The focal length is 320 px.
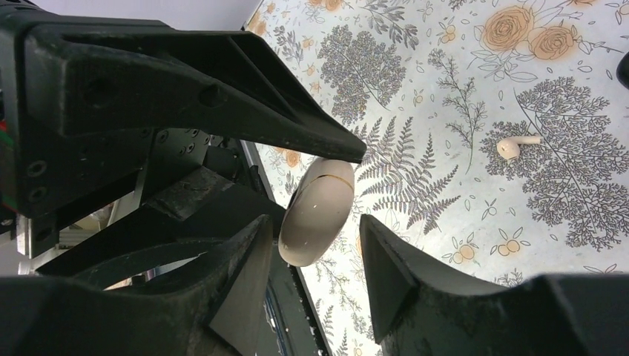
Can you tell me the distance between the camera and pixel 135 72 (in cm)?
8.4

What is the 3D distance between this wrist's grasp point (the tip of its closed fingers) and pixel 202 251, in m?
0.055

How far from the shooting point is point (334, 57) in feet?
1.376

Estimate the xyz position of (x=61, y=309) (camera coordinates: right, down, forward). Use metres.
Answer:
(-0.026, 0.013, 0.032)

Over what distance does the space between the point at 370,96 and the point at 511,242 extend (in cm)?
21.0

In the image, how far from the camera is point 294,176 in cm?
44.5

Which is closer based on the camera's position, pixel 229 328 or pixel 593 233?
pixel 229 328

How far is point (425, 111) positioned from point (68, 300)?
329 millimetres

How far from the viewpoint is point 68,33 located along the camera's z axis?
7.4 centimetres

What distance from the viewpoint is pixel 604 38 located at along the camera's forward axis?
0.759 feet

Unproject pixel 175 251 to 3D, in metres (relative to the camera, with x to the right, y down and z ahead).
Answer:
(-0.063, 0.031, 0.142)

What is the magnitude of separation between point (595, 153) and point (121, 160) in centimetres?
29.4

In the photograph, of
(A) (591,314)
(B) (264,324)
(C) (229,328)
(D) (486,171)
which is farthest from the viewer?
(B) (264,324)

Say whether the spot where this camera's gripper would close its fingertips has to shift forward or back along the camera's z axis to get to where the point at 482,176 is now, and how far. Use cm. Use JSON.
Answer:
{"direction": "forward", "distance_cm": 12.8}

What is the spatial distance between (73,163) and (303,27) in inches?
17.18

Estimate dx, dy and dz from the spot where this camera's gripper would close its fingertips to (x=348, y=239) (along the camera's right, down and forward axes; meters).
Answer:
(0.036, 0.049, 0.221)

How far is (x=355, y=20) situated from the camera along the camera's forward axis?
402mm

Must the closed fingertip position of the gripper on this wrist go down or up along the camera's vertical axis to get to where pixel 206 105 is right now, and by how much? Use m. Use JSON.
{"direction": "up", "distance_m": 0.043}

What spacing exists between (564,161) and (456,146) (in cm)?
8.3

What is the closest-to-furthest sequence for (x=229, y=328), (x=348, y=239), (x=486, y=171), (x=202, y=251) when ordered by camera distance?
1. (x=229, y=328)
2. (x=202, y=251)
3. (x=486, y=171)
4. (x=348, y=239)

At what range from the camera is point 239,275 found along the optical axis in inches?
3.47

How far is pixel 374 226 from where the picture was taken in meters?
0.120

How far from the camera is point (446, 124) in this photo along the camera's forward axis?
30.5 cm

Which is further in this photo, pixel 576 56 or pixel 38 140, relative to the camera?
pixel 576 56

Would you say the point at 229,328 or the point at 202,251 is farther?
the point at 202,251

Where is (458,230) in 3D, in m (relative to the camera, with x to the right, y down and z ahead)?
(0.126, 0.044, 0.286)

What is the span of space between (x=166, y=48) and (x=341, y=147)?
0.077 m
